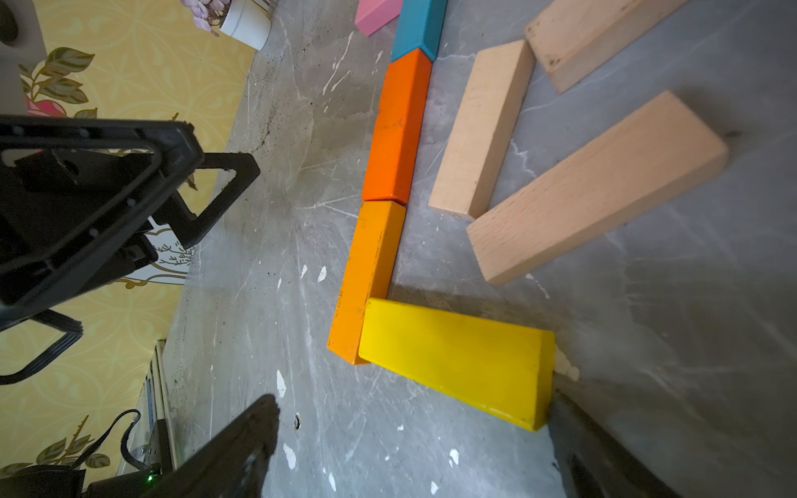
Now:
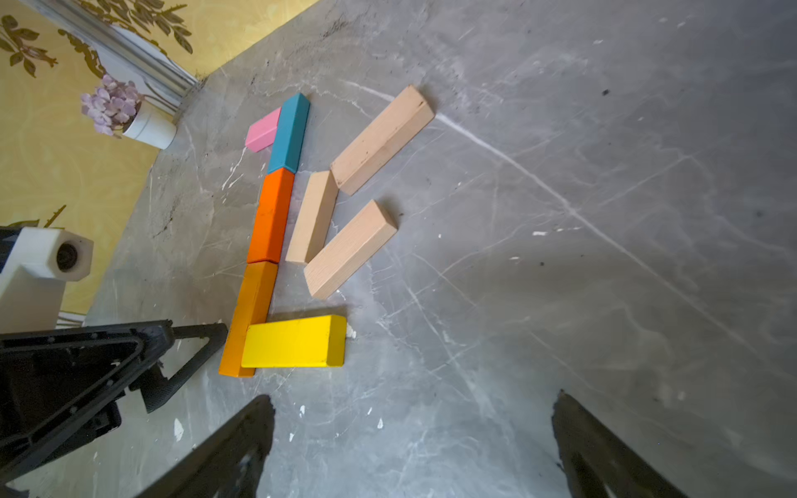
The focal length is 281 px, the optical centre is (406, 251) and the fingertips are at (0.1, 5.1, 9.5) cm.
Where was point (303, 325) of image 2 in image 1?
[470, 328]
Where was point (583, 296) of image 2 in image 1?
out of view
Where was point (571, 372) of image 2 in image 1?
out of view
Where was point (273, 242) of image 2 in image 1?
[402, 172]
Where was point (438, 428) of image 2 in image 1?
out of view
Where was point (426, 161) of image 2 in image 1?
out of view
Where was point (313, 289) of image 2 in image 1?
[490, 265]
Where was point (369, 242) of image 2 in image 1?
[657, 193]
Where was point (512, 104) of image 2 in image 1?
out of view
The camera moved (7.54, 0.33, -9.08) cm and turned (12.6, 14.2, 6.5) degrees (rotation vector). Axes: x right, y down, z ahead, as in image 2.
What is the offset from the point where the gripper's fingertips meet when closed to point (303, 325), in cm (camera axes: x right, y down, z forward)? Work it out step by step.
Same point in image 1: (470, 328)
Lens distortion: small
With the camera's turn undone = (470, 328) rotated by (-12.6, -14.2, -6.5) degrees = (414, 392)
Shift in x = 414 - 303 = 111 px
Pixels from centre = 414 - 406 = 8 px
Depth = (focal length * move right - pixels from centre * move ahead) / shift = (281 * 7.54 - 8 * (-9.08)) / 111 = (2118.74 - (-72.64)) / 111 = 2191.38 / 111 = 19.7 cm
Right of the camera: about -7.3 cm
Down from the camera: about 4.9 cm
From the fingertips = (right, down, depth) - fingertips = (-7.3, 4.9, 19.7) - (0.1, 5.1, 9.5) = (-7.4, -0.2, 10.2) cm
Between the fingers? no
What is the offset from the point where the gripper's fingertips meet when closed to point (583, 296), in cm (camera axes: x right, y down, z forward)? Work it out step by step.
Same point in image 1: out of view, so can't triangulate
Depth by eye: about 13.2 cm
Right of the camera = (x - centre x) * depth / focal length = (583 - 406) * 13.2 / 281 = 8.3 cm
Down from the camera = (y - centre y) * depth / focal length = (296 - 251) * 13.2 / 281 = 2.1 cm
From the fingertips = (right, down, depth) - fingertips = (8.3, 2.1, 13.2) - (0.1, 5.1, 9.5) = (8.2, -3.0, 3.7) cm
Between the fingers? no
